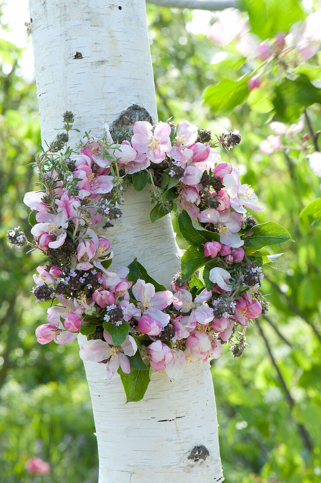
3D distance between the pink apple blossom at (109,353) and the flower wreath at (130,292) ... 51 millimeters
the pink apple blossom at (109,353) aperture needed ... 39 millimeters
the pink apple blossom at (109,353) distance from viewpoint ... 439 millimeters
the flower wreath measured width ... 197 millimeters
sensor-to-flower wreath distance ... 463 millimeters
